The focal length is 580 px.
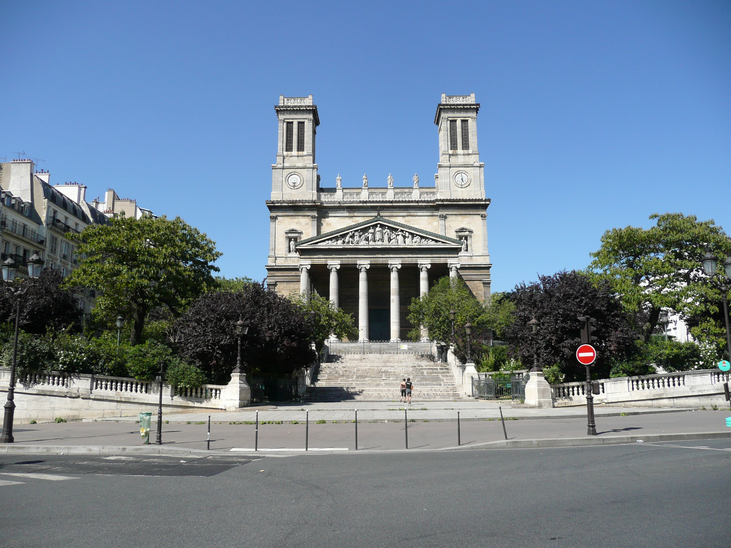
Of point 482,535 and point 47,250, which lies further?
point 47,250

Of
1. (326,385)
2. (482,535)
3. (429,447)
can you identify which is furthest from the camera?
(326,385)

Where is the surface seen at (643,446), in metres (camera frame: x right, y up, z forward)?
(6.67, -4.14, 13.89)

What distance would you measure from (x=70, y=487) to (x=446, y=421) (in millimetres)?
14491

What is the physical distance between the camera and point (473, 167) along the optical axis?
69.8 meters

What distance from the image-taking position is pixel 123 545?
6.18 meters

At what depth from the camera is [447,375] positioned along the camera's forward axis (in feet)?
128

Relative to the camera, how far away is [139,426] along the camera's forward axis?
2159 centimetres

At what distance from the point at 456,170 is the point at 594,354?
56.3 metres

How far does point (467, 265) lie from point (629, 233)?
27.1 m

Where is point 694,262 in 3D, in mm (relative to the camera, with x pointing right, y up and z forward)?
(21276, 730, 37375)

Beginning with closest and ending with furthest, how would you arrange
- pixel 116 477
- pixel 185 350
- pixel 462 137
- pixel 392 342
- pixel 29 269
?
pixel 116 477 < pixel 29 269 < pixel 185 350 < pixel 392 342 < pixel 462 137

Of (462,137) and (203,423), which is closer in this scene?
(203,423)

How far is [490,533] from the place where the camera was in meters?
6.40

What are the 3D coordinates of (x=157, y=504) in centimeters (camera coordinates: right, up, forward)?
(-292, -323, 811)

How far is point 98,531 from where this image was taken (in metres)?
6.72

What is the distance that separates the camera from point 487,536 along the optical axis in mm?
6316

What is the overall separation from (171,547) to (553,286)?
29.7 metres

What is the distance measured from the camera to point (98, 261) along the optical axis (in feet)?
131

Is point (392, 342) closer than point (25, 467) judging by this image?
No

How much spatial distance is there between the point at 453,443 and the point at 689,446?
5.49 metres

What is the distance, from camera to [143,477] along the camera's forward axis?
34.5 feet

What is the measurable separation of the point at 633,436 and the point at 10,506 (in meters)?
13.8
